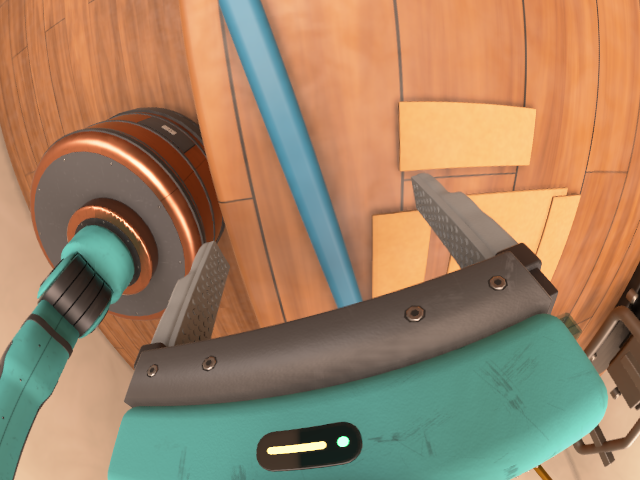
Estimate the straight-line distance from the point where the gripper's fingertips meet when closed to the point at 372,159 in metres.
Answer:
0.075

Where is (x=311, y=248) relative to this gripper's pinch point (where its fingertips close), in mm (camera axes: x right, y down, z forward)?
(-4, 16, 78)

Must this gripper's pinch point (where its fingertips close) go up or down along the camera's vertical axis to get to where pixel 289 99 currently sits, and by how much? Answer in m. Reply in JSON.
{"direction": "up", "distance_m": 0.073}

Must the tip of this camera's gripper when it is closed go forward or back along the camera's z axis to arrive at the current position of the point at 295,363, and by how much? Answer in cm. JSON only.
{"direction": "back", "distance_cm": 9.5}

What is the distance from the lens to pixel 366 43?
0.150m

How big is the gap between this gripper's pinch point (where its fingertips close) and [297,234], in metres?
0.072

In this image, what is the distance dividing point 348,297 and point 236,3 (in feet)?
0.751

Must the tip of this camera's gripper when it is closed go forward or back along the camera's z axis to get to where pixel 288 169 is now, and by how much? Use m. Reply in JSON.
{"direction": "forward", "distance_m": 0.024}

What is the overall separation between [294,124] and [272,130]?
1.4cm

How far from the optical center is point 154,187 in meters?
0.533

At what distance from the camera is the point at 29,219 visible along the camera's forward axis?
3.063 feet

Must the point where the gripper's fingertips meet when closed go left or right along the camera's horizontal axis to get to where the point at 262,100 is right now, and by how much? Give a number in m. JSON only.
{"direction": "left", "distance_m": 0.031}

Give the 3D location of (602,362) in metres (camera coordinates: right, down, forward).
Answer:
(0.804, 0.349, 0.476)

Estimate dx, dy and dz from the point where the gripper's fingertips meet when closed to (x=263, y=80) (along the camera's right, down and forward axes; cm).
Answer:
(-2.9, -8.3, -0.7)

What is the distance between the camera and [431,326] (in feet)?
0.176

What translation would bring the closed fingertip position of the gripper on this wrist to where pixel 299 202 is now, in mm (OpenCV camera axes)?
(-11, -16, 38)

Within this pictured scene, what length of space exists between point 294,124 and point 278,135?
12mm

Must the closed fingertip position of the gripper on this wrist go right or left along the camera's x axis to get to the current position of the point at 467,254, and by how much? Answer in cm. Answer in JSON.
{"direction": "right", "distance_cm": 5.6}

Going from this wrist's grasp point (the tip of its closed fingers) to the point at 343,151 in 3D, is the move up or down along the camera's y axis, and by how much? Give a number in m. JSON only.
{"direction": "up", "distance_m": 0.052}

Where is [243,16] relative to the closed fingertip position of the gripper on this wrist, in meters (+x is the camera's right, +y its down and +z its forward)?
(-0.040, -0.117, -0.030)
